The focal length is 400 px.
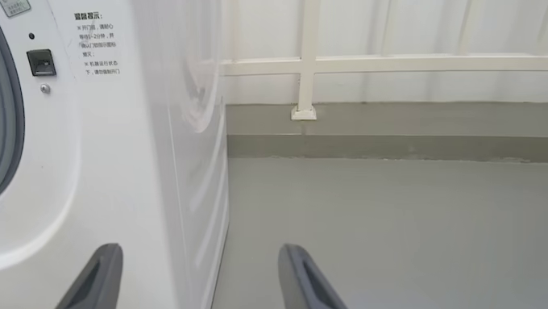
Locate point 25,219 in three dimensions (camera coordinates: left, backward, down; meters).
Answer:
(0.269, -0.388, 0.069)

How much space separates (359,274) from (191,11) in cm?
54.9

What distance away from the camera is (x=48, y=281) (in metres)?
0.410

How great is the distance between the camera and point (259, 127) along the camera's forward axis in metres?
1.184

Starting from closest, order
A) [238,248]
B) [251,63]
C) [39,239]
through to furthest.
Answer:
[39,239], [238,248], [251,63]

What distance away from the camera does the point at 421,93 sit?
134.9 cm

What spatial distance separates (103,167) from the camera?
33.7 cm

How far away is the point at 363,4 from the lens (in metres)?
1.149

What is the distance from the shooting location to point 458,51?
3.845 ft

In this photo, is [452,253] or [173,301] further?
[452,253]

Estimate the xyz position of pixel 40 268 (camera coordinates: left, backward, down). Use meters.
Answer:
(0.260, -0.400, 0.127)

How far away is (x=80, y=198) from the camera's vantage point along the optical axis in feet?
1.158

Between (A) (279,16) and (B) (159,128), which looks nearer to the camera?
(B) (159,128)

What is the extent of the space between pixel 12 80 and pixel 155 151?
0.145 meters

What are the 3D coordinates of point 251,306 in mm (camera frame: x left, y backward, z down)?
(36, -670, 258)

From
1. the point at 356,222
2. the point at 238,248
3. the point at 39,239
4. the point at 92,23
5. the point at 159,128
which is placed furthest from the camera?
the point at 356,222

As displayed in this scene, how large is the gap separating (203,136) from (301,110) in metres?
0.712

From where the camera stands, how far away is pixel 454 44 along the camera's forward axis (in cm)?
119.0

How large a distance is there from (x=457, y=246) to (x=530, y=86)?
0.726 meters

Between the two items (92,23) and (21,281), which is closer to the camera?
(92,23)

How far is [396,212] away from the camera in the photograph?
951mm

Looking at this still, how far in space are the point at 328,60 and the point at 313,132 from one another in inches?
7.69

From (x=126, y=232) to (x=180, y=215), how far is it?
6.7 centimetres
